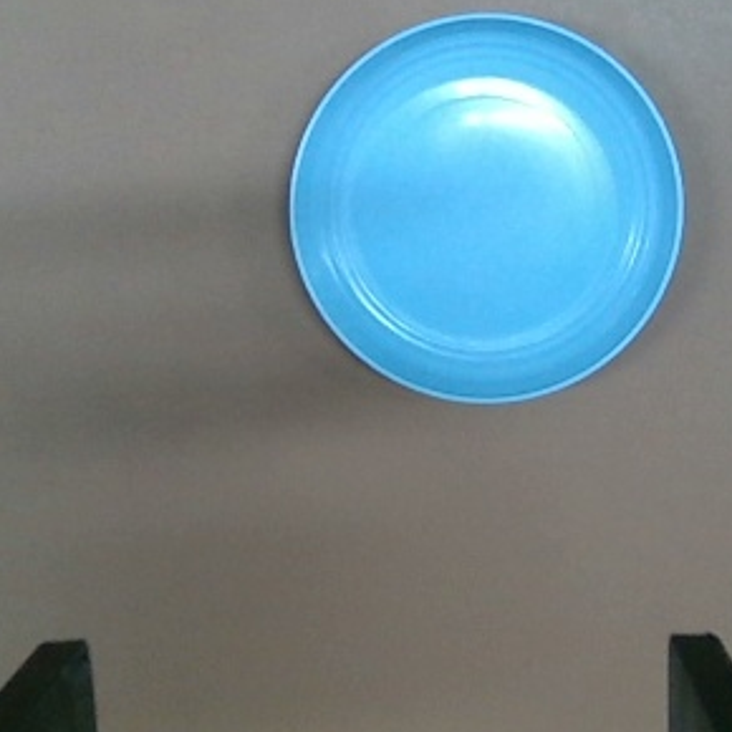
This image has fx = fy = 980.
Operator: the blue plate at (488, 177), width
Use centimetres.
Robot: about 19.7 centimetres
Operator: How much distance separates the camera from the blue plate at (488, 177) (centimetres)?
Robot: about 50.4 centimetres
